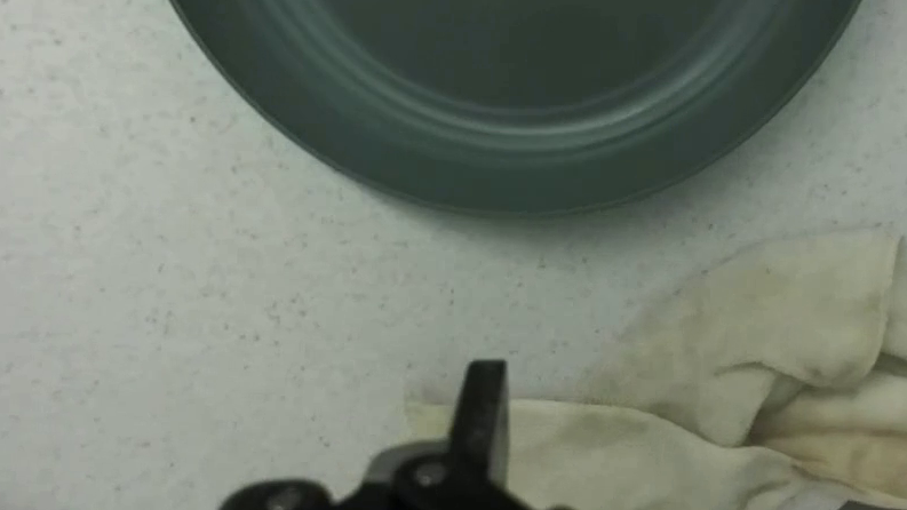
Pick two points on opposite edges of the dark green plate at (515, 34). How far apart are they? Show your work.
Physical size ~ 21.8 cm
Opposite edges: (198, 40), (834, 40)
Size in pixels = 834 - 198 = 636 px
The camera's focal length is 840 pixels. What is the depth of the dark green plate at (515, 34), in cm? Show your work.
Distance from the camera = focal length * physical size / size in pixels = 840 * 21.8 / 636 = 28.8 cm
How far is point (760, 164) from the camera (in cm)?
33.9
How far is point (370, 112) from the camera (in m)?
0.317
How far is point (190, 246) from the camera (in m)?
0.357
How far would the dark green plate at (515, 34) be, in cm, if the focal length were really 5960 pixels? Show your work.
Distance from the camera = focal length * physical size / size in pixels = 5960 * 21.8 / 636 = 204.3 cm
